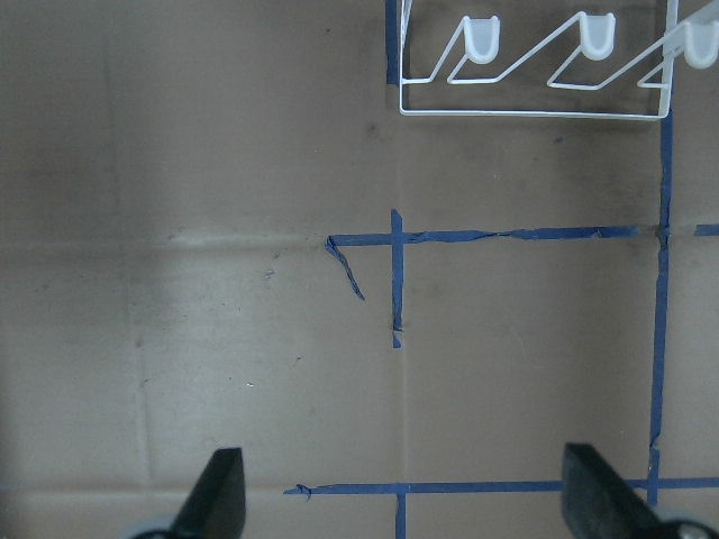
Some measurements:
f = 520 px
the spot at (393, 157) to the spot at (488, 292) straight line (meters): 0.148
lens-to-spot at (244, 447) distance (meters): 0.499
the spot at (488, 292) observed depth (meters): 0.474
the spot at (661, 90) ↔ the spot at (345, 264) distance (meters): 0.311
